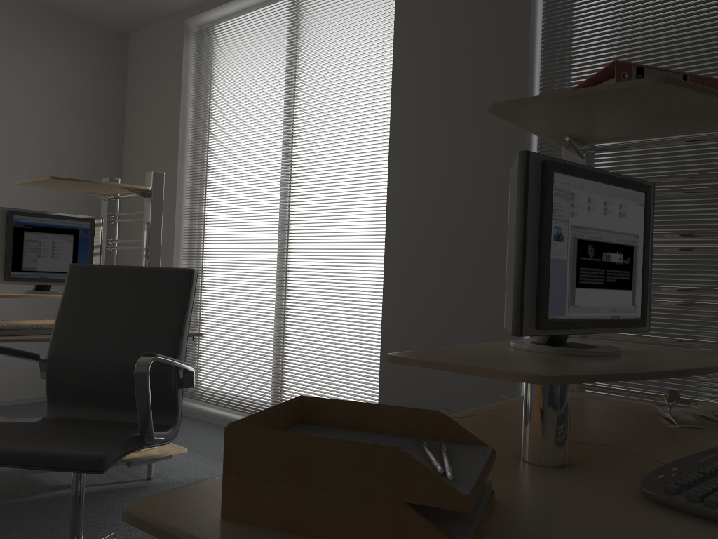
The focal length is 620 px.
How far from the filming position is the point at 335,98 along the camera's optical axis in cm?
379

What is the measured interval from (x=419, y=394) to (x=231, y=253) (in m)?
1.96

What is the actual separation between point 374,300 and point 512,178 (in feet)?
7.90

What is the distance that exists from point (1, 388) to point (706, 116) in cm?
474

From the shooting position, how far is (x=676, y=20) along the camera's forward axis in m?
2.55

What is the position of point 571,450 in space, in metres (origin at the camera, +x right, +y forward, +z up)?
(0.40, 1.16, -0.34)

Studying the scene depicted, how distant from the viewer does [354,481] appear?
0.72m

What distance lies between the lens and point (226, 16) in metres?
4.60

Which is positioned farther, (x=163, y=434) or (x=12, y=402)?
(x=12, y=402)

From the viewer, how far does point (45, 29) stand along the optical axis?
4694 millimetres

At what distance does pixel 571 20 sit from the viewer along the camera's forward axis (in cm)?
283

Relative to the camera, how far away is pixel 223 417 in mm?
4223

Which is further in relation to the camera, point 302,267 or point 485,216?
point 302,267

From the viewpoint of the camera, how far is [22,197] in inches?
181

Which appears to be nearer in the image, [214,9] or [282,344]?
[282,344]

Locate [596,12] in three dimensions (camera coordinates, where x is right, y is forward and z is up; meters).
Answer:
(1.05, 2.76, 1.14)

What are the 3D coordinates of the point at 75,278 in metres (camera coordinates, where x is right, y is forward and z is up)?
(-1.05, 2.29, -0.03)

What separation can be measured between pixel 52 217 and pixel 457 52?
2224 millimetres

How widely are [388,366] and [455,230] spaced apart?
0.82 metres

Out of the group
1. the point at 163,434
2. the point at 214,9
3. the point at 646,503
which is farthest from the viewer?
the point at 214,9

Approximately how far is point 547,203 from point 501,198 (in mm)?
1717

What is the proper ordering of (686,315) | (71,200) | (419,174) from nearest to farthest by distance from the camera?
(686,315) < (419,174) < (71,200)

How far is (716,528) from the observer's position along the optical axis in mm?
805
